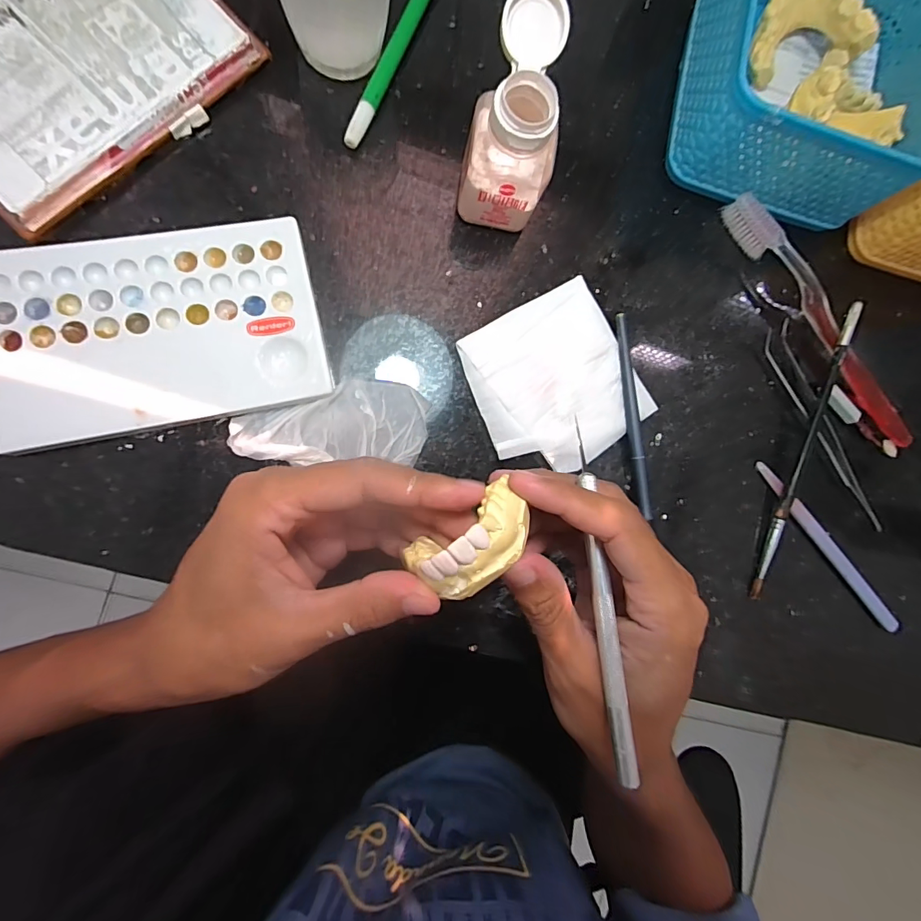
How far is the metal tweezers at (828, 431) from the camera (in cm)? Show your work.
Edges: (765, 336), (881, 525)
Real span across the line of sight ~ 13.9 cm
Span in the image = sqrt((881 - 765)**2 + (525 - 336)**2) = 222 px
Focal length ~ 450 px
Depth = focal length * real span / span in the image = 450 * 13.9 / 222 = 28.2 cm
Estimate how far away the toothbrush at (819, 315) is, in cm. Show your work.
Edges: (735, 199), (903, 449)
Real span across the line of sight ~ 18.8 cm
Span in the image = sqrt((903 - 735)**2 + (449 - 199)**2) = 301 px
Depth = focal length * real span / span in the image = 450 * 18.8 / 301 = 28.1 cm
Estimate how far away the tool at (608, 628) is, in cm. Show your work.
Edges: (575, 418), (630, 789)
Real span across the line of sight ~ 14.8 cm
Span in the image = sqrt((630 - 575)**2 + (789 - 418)**2) = 375 px
Depth = focal length * real span / span in the image = 450 * 14.8 / 375 = 17.8 cm
